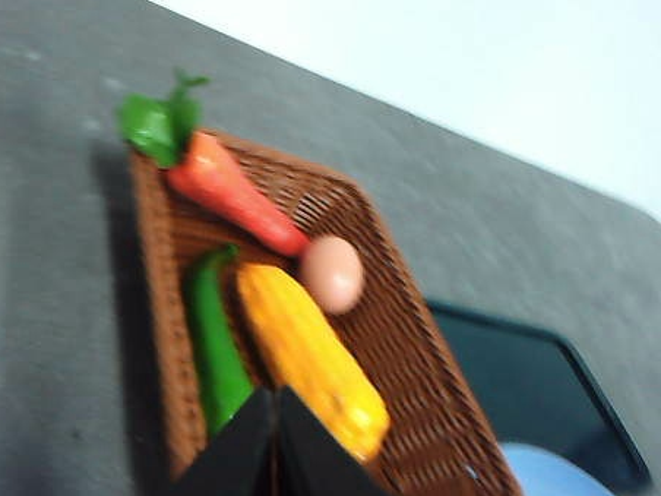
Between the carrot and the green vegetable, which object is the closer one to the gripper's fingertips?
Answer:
The green vegetable.
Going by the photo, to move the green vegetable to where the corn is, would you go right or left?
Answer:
Right.
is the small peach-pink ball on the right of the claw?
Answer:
Yes.
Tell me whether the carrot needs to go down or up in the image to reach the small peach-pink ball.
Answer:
Down.
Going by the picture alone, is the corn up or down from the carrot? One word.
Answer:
Down.
